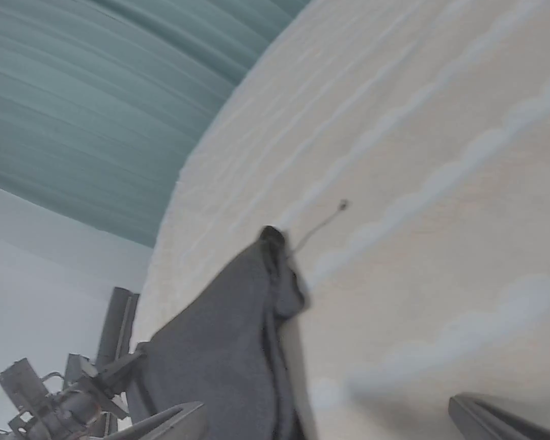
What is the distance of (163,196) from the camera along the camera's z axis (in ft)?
6.909

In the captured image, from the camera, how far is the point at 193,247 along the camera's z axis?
48.0cm

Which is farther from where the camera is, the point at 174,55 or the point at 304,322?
the point at 174,55

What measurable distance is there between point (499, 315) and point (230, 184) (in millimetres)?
415

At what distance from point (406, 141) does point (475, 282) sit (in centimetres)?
10.3

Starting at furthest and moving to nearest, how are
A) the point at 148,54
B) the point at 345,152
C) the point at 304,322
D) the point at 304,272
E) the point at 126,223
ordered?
the point at 126,223
the point at 148,54
the point at 345,152
the point at 304,272
the point at 304,322

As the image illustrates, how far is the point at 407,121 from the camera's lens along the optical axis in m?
0.162

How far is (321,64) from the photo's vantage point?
0.366m

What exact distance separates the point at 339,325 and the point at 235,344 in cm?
9.5

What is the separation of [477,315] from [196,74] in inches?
69.31

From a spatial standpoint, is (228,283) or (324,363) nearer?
(324,363)

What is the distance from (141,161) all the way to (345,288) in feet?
6.766

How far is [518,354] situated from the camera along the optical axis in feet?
0.189

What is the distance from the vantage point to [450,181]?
11.5 cm

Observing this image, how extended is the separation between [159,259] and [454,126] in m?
0.838

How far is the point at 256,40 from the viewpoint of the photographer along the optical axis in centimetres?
137.4

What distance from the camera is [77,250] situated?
79.35 inches

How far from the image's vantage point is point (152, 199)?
6.937ft

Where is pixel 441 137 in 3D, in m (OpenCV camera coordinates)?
(0.092, -0.051, 0.132)

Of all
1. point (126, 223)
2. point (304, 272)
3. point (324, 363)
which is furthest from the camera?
point (126, 223)

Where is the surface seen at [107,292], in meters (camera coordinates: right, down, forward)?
(-1.433, 0.542, 2.027)

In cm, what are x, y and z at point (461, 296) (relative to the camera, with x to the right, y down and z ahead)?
(7.4, 2.8, 8.6)

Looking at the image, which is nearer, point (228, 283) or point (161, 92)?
point (228, 283)
